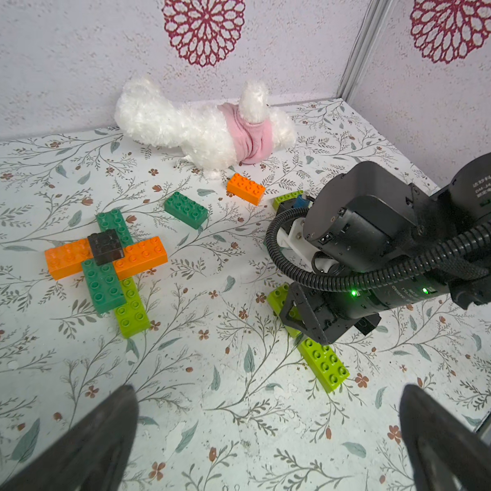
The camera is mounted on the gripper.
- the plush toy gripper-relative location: 8.0 cm to the left; 3.0 cm up; 42.7 cm forward
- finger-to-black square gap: 32.7 cm
